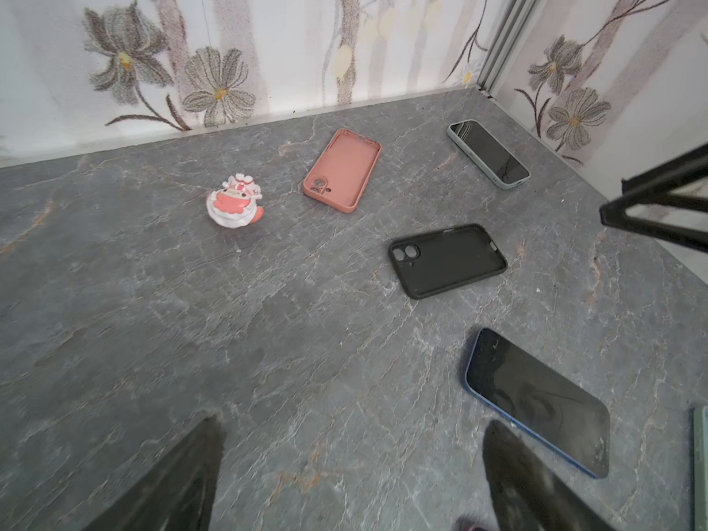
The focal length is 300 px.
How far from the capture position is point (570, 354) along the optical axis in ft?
1.107

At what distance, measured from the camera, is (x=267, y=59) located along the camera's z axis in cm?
43.3

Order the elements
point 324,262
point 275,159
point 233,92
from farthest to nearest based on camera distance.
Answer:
point 233,92, point 275,159, point 324,262

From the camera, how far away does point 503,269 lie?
0.373 meters

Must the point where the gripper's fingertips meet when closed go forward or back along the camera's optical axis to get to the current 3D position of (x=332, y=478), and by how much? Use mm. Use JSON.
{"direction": "forward", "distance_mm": 141}

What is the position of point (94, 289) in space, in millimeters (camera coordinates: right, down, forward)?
(-241, 21, 275)

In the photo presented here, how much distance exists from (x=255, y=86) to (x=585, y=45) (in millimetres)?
597

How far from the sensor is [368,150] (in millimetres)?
455

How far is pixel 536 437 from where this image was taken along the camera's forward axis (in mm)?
281

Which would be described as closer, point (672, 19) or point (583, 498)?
point (583, 498)

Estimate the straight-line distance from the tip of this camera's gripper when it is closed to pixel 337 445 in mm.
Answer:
178

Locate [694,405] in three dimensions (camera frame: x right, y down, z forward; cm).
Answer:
(38.1, 14.7, 33.3)

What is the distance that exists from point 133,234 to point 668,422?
59.6 cm

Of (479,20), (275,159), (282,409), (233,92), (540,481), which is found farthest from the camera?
(479,20)

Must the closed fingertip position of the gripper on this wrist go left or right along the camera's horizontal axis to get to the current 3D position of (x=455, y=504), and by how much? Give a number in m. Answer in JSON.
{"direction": "right", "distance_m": 0.084}

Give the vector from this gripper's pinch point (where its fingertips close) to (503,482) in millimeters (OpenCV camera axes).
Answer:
(42, 5, -14)

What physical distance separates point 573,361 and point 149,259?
46.7 centimetres

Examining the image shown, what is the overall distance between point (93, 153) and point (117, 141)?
0.044 metres

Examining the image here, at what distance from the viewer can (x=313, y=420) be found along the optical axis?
254mm

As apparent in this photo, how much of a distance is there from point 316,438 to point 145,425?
13.3 cm

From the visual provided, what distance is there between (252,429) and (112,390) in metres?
0.115

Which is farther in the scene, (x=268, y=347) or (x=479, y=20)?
(x=479, y=20)

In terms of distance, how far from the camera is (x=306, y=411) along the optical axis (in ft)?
0.842

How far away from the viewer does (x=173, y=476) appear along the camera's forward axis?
7.1 cm

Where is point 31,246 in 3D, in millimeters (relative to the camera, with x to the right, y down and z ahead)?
(-311, -17, 285)

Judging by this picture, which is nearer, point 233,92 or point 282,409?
point 282,409

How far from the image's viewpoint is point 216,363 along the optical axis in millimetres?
262
